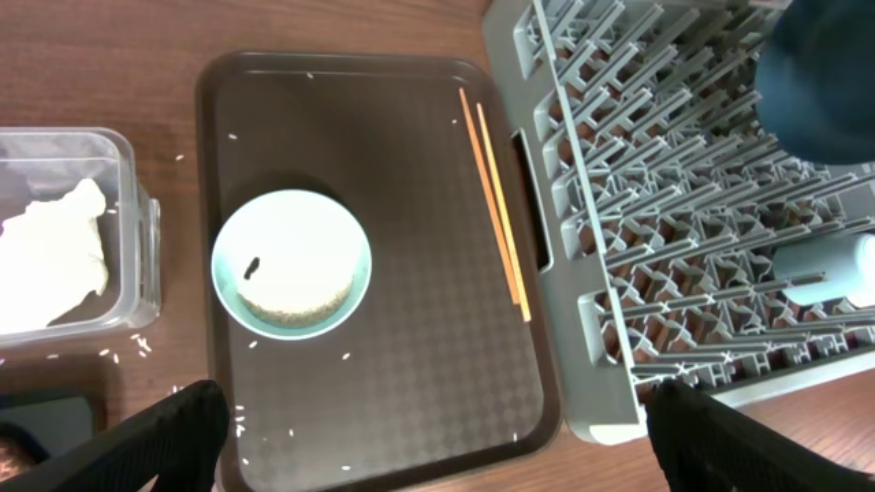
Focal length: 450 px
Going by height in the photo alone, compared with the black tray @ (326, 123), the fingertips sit lower.
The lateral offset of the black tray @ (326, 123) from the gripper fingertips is 4 in to the left.
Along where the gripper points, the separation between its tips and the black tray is 15 in.
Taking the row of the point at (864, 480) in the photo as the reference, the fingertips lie above it.
